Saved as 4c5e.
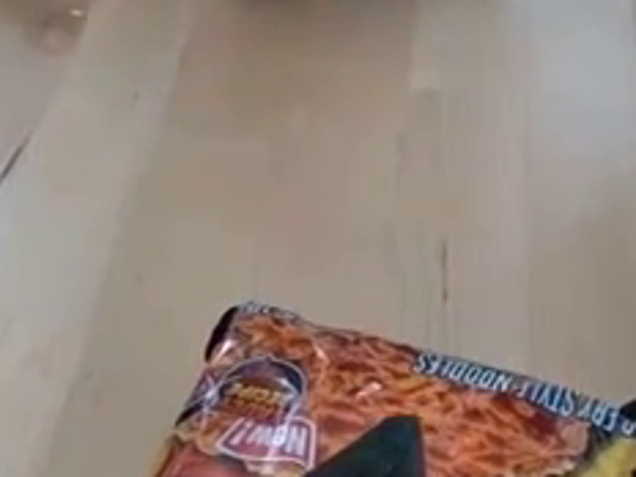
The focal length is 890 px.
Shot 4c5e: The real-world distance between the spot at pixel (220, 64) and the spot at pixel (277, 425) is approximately 194 mm.
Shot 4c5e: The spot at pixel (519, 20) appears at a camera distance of 370 mm.
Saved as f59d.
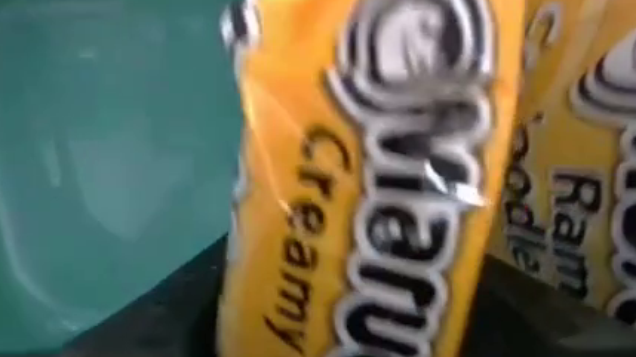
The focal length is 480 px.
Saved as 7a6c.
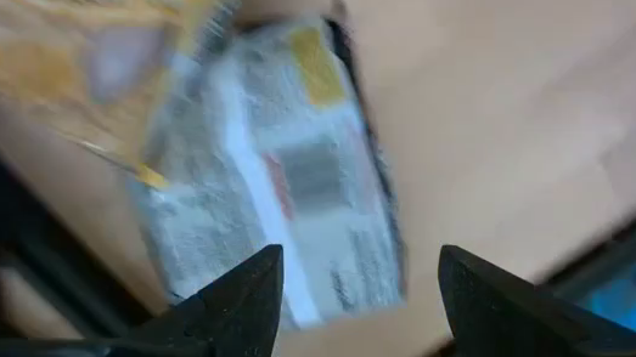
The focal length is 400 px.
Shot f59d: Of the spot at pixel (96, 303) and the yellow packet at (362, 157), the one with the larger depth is the spot at pixel (96, 303).
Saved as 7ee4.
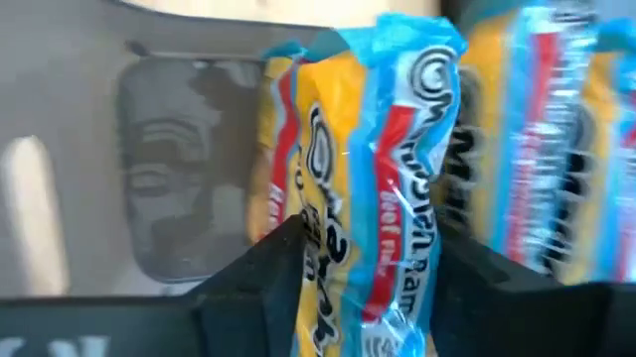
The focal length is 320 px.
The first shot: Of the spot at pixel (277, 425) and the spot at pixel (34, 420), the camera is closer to the spot at pixel (277, 425).
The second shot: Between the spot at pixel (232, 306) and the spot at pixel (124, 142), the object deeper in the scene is the spot at pixel (124, 142).
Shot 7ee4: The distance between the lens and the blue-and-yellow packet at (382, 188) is 71 mm.
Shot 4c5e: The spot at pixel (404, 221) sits 308 mm from the camera.
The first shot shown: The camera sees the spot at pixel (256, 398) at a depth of 236 mm.
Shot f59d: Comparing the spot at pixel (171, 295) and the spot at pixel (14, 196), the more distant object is the spot at pixel (14, 196).
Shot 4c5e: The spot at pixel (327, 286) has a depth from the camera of 294 mm.
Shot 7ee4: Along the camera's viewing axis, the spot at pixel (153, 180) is 159 mm out.
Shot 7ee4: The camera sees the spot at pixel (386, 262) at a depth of 74 mm.
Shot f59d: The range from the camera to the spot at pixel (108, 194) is 156 mm.
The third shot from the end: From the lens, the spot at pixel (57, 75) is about 143 mm away.
